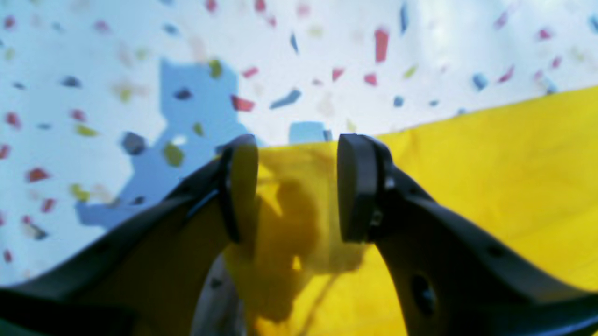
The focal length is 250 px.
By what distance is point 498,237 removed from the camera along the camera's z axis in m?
0.151

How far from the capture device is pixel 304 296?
0.499ft

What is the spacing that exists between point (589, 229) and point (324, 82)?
0.186 meters

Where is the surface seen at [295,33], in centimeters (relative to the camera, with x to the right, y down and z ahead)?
(-0.5, -8.0, 14.7)

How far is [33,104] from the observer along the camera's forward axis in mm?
142

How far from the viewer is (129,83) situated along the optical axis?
0.475ft

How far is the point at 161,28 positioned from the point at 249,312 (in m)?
0.174

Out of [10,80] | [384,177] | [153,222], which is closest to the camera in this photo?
[153,222]

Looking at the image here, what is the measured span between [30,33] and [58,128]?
0.057m

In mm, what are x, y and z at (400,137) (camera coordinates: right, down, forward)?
(57, -20, 150)

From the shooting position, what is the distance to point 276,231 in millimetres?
150

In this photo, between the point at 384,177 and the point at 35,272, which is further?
the point at 35,272

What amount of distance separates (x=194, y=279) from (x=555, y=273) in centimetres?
20.5

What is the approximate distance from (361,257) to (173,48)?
6.50 inches

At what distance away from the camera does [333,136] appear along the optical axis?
0.150 metres

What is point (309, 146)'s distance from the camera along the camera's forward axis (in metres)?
0.150

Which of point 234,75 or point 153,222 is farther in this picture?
point 234,75

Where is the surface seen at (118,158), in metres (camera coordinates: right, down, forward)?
(-0.107, -0.007, 0.146)

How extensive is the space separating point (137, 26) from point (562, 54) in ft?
0.826

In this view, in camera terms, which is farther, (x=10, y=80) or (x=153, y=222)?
(x=10, y=80)

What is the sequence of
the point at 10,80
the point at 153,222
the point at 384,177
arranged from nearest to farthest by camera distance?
the point at 153,222 < the point at 384,177 < the point at 10,80

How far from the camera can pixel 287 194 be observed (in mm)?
150

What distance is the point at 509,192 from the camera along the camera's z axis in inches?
5.91
